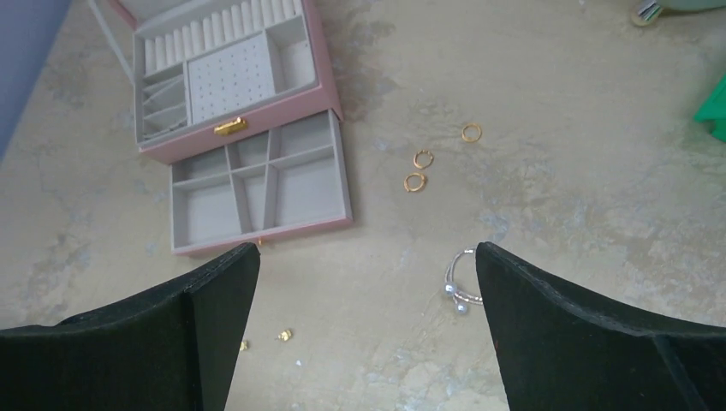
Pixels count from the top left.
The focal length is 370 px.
Distance from the fingertips to the drawer near (260, 188): 33.5cm.
The forward offset of the pink jewellery box near (238, 106) from the gripper's fingertips along the gripper's pointing direction is 26.4cm.
To line the gripper up with the pink jewellery box near (238, 106), it needs to move 14.3cm to the left.
